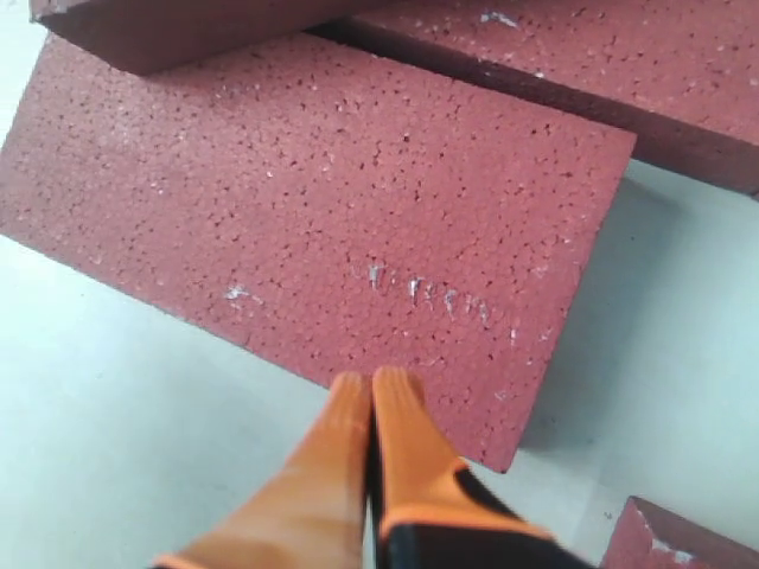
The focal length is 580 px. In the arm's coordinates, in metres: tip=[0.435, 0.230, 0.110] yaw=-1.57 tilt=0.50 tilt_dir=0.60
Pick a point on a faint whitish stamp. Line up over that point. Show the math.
Faint whitish stamp: pixel (433, 295)
Spot straight below the gripper: (439, 371)
Gap right in the image ≈ -0.003 m
Gap up in the image ≈ 0.024 m
Image right, in the arm's axes = (cos(yaw), sin(yaw)) = (cos(-1.57), sin(-1.57)) = (0.001, -1.000)
Image up, in the arm's axes = (-sin(yaw), cos(yaw)) = (1.000, 0.001)
Move = gap right · image right + gap up · image up = -0.003 · (0.001, -1.000) + 0.024 · (1.000, 0.001) = (0.024, 0.003) m
Target = tip + move = (0.435, 0.230) + (0.024, 0.003) = (0.459, 0.233) m
Length of the move = √(0.024² + 0.003²) = 0.024 m
Lined up to begin with (within 0.02 m)? 0.024 ≥ 0.02, so no
